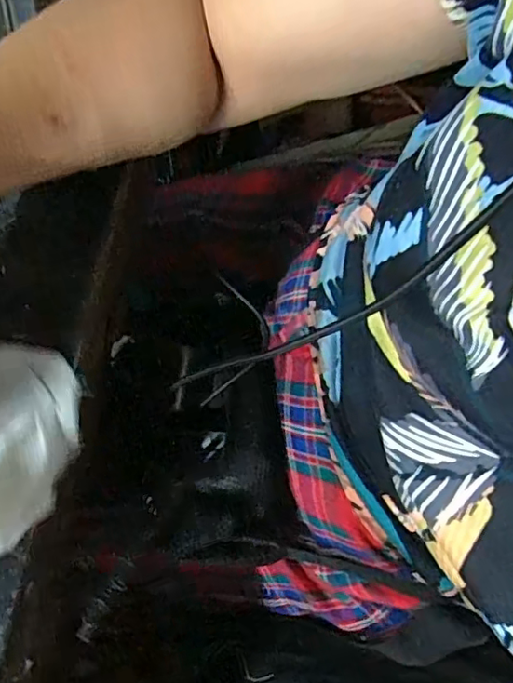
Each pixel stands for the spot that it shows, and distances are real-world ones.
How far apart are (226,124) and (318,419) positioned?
195 millimetres

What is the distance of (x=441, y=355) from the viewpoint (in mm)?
262

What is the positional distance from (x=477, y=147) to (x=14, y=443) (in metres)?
0.238

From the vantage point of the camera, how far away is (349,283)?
0.358m

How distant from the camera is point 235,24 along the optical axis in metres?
0.290

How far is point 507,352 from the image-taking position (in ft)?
0.806

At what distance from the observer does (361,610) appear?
41.6cm

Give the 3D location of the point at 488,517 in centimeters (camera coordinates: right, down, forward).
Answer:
(9.6, 7.8, 24.8)

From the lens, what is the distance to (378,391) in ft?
1.119

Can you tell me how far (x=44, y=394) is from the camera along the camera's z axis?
0.286 m

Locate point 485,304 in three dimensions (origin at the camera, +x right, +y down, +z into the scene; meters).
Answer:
(0.092, -0.012, 0.249)

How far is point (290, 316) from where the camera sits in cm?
40.4

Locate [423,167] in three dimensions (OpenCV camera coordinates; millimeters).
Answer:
(68, -71, 258)

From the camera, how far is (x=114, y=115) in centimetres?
28.5

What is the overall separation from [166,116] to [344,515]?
0.870 ft
